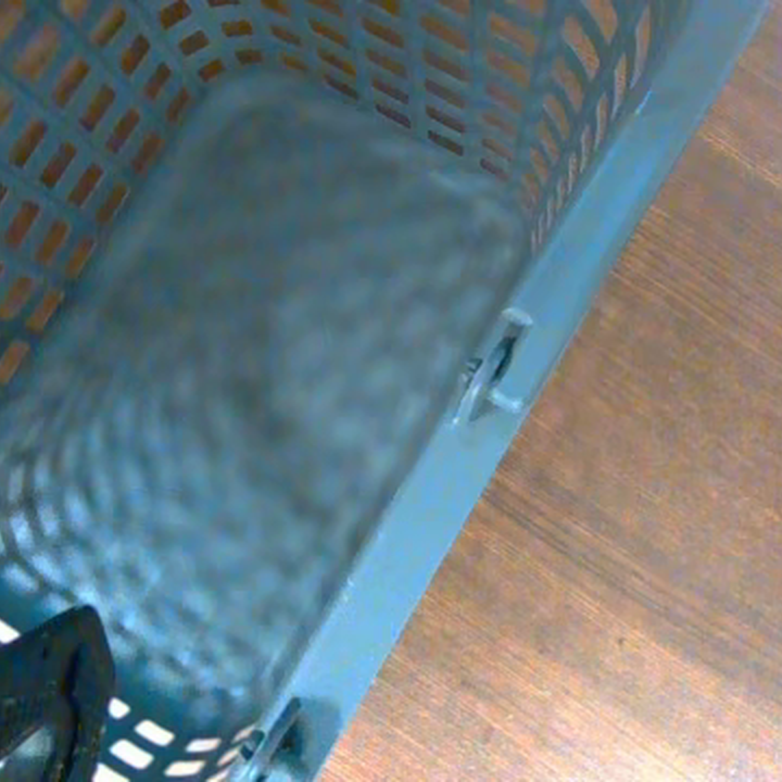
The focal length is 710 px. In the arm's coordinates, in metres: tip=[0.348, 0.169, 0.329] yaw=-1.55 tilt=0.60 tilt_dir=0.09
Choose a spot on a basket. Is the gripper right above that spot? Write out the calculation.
Basket: at (42, 455)
Spot straight below the gripper: (486, 529)
Gap right in the image ≈ -0.263 m
Gap up in the image ≈ 0.040 m
Image right, in the arm's axes = (cos(yaw), sin(yaw)) = (cos(-1.55), sin(-1.55)) = (0.021, -1.000)
Image up, in the arm's axes = (-sin(yaw), cos(yaw)) = (1.000, 0.021)
Move = gap right × image right + gap up × image up = -0.263 × (0.021, -1.000) + 0.040 × (1.000, 0.021) = (0.034, 0.264) m
Goal = tip + move = (0.348, 0.169) + (0.034, 0.264) = (0.382, 0.433) m
Length of the move = √(0.034² + 0.264²) = 0.266 m
Lined up (within 0.02 m)? 0.266 ≥ 0.02, so no
